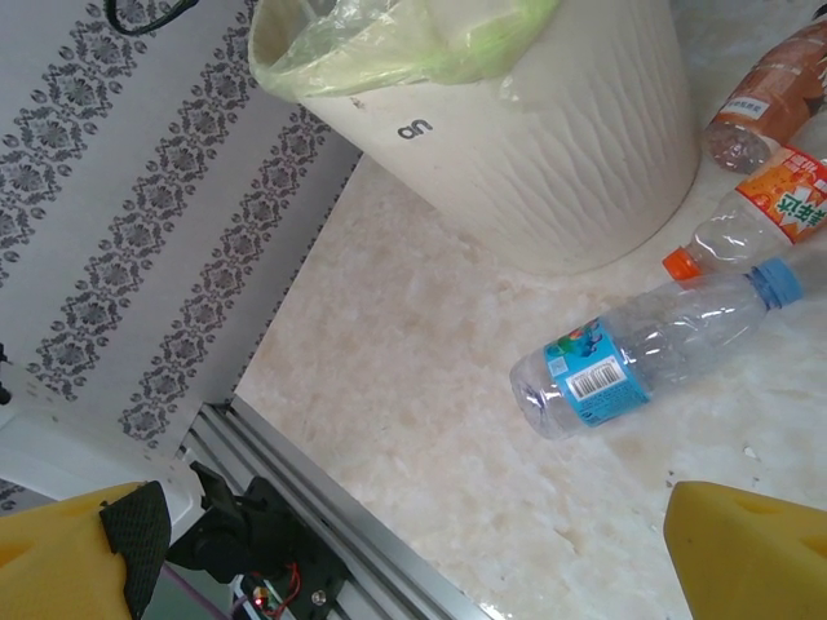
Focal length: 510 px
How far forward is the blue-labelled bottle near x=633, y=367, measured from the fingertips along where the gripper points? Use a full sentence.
The forward distance from the fingertips along the approach axis to the blue-labelled bottle near x=633, y=367 is 22.2 cm.

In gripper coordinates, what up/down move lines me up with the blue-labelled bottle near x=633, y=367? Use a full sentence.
The TCP, moving up or down in gripper coordinates to center on the blue-labelled bottle near x=633, y=367, needs to go 10.7 cm down.

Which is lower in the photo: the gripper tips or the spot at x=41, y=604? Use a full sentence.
In the photo, the spot at x=41, y=604 appears lower than the gripper tips.

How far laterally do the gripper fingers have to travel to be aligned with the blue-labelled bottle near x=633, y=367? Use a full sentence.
To be in line with the blue-labelled bottle near x=633, y=367, the fingertips should slide 14.8 cm right.

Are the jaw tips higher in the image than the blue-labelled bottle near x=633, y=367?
No.

